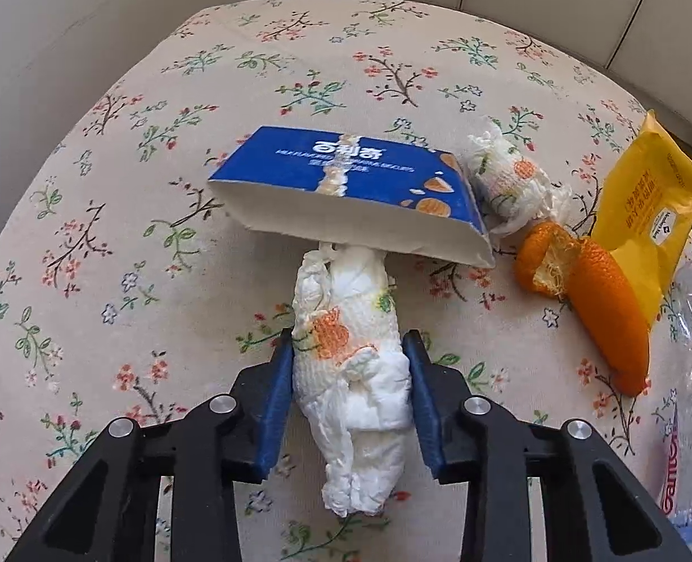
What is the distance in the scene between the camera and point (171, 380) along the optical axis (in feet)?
0.407

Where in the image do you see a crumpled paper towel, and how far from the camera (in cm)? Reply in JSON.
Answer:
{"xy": [347, 378], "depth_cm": 9.7}

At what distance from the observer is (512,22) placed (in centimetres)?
57.2

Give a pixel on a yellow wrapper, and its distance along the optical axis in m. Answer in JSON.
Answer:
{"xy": [646, 226], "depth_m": 0.138}

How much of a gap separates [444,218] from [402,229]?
14mm

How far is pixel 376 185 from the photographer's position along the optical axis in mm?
109

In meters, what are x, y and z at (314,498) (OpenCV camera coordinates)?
(-0.012, 0.080, 0.110)

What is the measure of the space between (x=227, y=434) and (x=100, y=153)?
0.198m

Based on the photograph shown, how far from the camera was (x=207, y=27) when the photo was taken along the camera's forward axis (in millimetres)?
230

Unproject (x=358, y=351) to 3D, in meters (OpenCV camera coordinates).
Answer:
(0.004, 0.021, 0.100)

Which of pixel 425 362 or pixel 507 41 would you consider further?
pixel 507 41

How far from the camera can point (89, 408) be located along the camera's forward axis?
0.377 feet

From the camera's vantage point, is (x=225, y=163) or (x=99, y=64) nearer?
(x=225, y=163)

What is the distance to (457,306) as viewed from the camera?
13.9cm

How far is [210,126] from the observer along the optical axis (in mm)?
171

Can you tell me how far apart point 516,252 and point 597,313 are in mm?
49

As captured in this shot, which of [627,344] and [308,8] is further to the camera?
[308,8]

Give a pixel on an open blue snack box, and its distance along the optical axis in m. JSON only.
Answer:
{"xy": [353, 181], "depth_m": 0.110}

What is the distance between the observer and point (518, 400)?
124 millimetres

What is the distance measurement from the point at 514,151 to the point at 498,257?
0.050 meters

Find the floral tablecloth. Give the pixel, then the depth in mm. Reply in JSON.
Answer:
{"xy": [128, 170], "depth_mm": 163}
